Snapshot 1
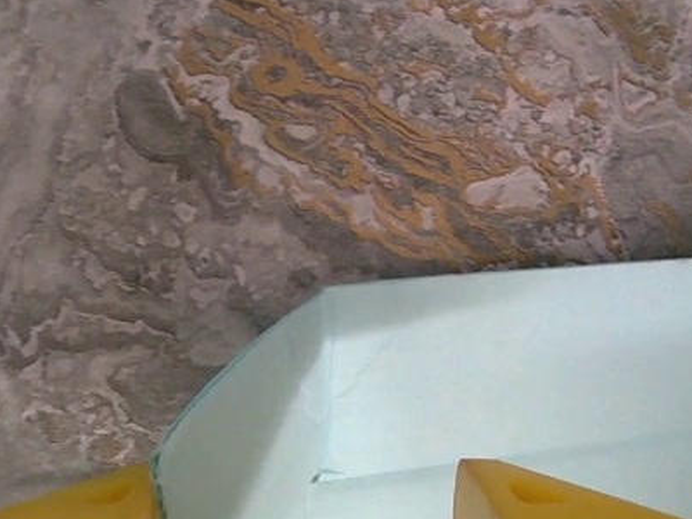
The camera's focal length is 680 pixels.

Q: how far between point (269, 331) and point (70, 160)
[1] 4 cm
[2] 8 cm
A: 1
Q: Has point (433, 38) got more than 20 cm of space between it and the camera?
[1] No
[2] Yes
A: 1
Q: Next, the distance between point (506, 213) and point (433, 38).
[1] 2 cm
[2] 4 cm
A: 2
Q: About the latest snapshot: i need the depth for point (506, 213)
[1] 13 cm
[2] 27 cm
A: 1
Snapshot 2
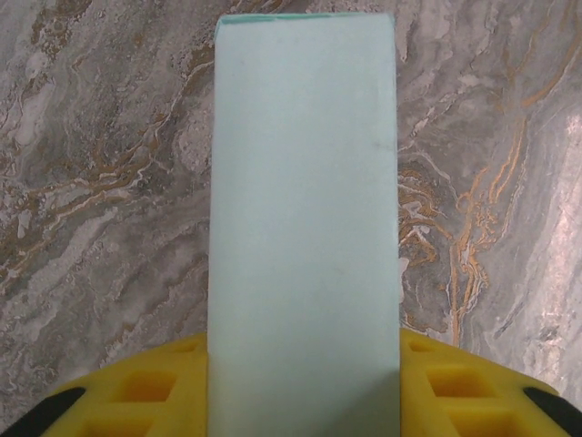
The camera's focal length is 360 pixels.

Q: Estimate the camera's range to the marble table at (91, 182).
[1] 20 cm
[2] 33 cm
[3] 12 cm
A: 1
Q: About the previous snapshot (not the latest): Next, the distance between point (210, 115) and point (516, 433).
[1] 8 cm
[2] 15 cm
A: 1
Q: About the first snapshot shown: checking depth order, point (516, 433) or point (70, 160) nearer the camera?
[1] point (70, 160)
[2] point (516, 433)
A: 1
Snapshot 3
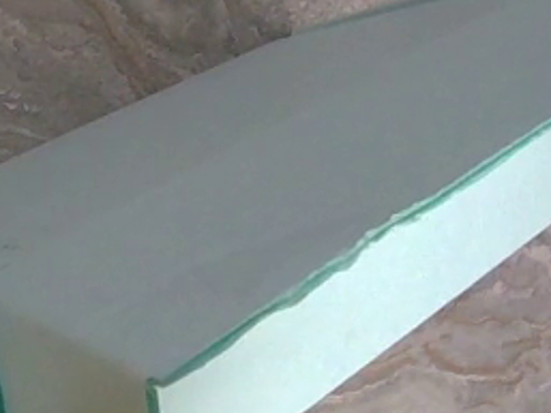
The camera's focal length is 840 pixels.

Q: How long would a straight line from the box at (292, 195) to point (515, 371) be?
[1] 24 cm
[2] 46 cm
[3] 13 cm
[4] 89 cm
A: 1
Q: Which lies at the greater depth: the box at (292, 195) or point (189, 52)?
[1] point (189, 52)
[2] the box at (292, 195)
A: 1
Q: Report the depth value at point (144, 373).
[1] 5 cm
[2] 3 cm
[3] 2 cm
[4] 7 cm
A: 4
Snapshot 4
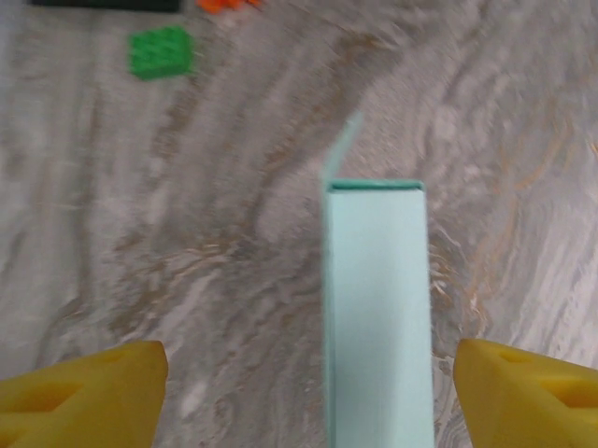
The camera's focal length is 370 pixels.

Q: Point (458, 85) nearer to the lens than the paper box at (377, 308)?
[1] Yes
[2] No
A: 2
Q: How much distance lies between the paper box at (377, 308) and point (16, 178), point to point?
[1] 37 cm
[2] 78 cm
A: 1
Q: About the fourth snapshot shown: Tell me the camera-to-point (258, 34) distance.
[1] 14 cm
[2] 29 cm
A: 2
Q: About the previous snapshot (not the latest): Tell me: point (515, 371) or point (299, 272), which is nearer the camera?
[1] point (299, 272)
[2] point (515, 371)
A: 1
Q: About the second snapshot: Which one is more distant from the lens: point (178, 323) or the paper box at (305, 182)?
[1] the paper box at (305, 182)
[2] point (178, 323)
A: 2
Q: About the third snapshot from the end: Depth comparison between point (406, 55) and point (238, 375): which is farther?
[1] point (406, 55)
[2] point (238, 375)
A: 1
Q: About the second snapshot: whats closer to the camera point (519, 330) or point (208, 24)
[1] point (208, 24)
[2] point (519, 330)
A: 2
